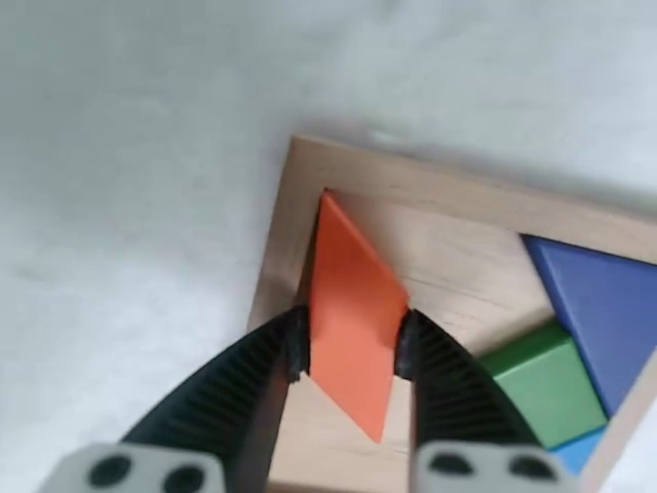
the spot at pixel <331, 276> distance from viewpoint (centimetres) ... 12.3
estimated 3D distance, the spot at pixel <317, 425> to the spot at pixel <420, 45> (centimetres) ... 11.5
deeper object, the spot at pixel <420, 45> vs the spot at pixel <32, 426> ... spot at pixel <32, 426>
